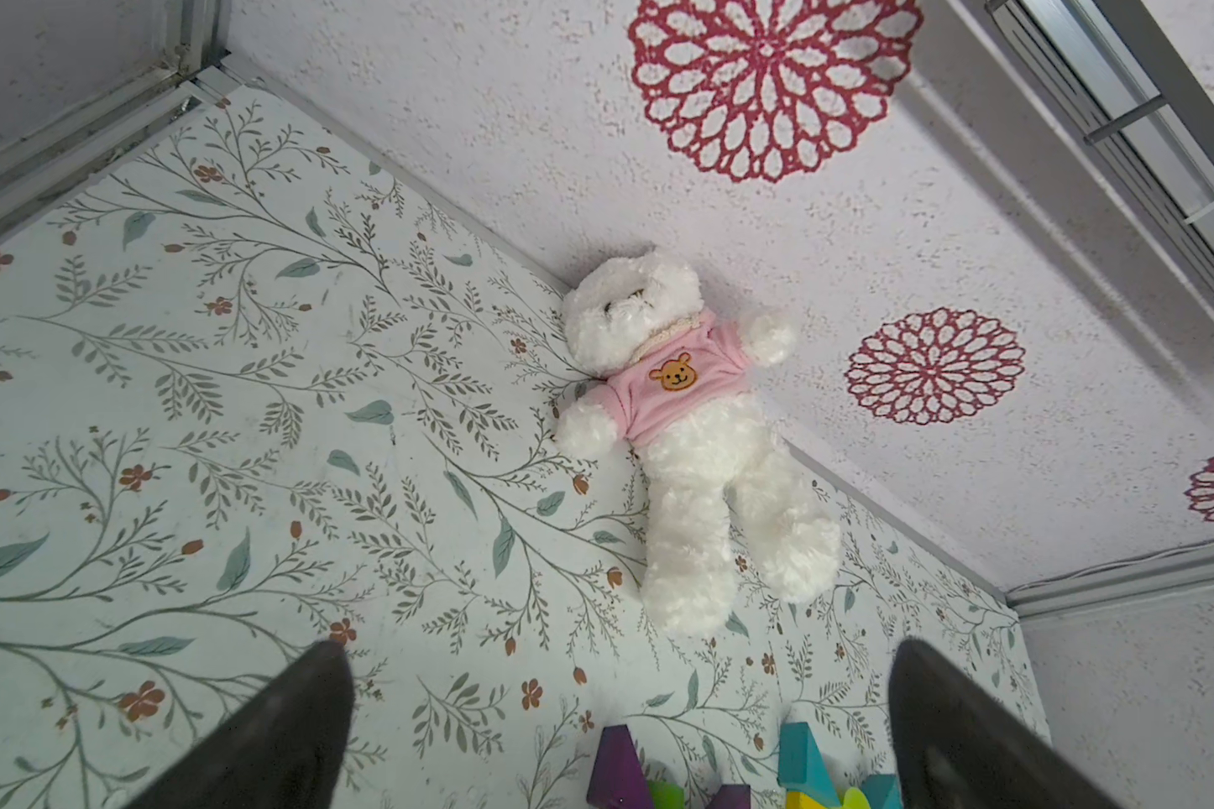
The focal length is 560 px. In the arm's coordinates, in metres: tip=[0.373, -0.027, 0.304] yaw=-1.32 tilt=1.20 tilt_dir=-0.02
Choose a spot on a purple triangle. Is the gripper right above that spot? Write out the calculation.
Purple triangle: pixel (620, 792)
Spot straight below the gripper: (300, 761)
Offset right in the image: about 0.180 m
Offset up in the image: about -0.012 m
Image right, in the arm's axes = (cos(yaw), sin(yaw)) = (cos(-1.32), sin(-1.32)) = (0.248, -0.969)
Image up, in the arm's axes = (-sin(yaw), cos(yaw)) = (0.969, 0.248)
Move = offset right * image right + offset up * image up = 0.180 * (0.248, -0.969) + (-0.012) * (0.969, 0.248) = (0.033, -0.177) m
Goal = tip + move = (0.373, -0.027) + (0.033, -0.177) = (0.406, -0.204) m
Distance to move = sqrt(0.033^2 + (-0.177)^2) = 0.180 m
Lined up (within 0.02 m)? 0.180 >= 0.02, so no
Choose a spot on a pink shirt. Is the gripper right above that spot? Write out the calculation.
Pink shirt: pixel (693, 369)
Spot straight below the gripper: (300, 761)
Offset right in the image: about 0.208 m
Offset up in the image: about 0.260 m
Image right, in the arm's axes = (cos(yaw), sin(yaw)) = (cos(-1.32), sin(-1.32)) = (0.248, -0.969)
Image up, in the arm's axes = (-sin(yaw), cos(yaw)) = (0.969, 0.248)
Move = offset right * image right + offset up * image up = 0.208 * (0.248, -0.969) + 0.260 * (0.969, 0.248) = (0.304, -0.137) m
Goal = tip + move = (0.373, -0.027) + (0.304, -0.137) = (0.677, -0.164) m
Distance to move = sqrt(0.304^2 + (-0.137)^2) = 0.333 m
Lined up (within 0.02 m)? 0.333 >= 0.02, so no
